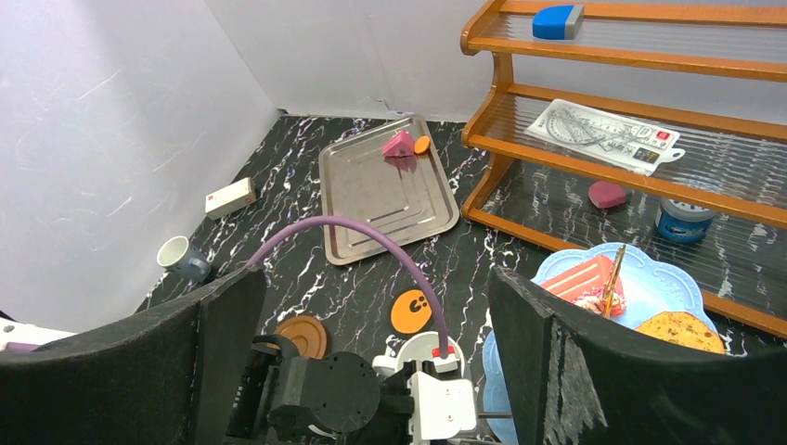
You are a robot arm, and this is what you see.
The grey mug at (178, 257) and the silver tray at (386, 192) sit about 420 millimetres from each other.
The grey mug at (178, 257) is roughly 60 millimetres across.
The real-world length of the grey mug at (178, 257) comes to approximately 102 millimetres.
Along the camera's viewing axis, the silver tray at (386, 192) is 818 millimetres out.
